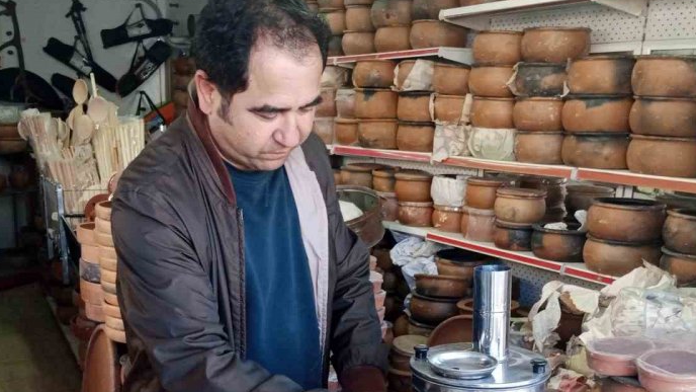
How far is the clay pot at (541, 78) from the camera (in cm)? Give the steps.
Edge pixels: (509, 83), (565, 85)
Actual size ≈ 24.9 cm
Size in the image = √((565 − 509)² + (85 − 83)²) = 56 px
Focal length ≈ 770 px
Depth = focal length × actual size / size in the image = 770 × 24.9 / 56 = 342.4 cm
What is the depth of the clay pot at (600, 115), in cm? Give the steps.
Edge pixels: (560, 115), (629, 115)
Actual size ≈ 27.7 cm
Size in the image = 629 − 560 = 69 px
Depth = focal length × actual size / size in the image = 770 × 27.7 / 69 = 309.1 cm
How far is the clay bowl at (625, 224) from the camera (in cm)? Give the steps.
Edge pixels: (586, 217), (664, 224)
Actual size ≈ 30.0 cm
Size in the image = √((664 − 586)² + (224 − 217)²) = 78 px
Depth = focal length × actual size / size in the image = 770 × 30.0 / 78 = 296.2 cm
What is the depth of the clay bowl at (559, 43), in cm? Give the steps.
Edge pixels: (520, 45), (590, 45)
Actual size ≈ 30.7 cm
Size in the image = 590 − 520 = 70 px
Depth = focal length × actual size / size in the image = 770 × 30.7 / 70 = 337.7 cm
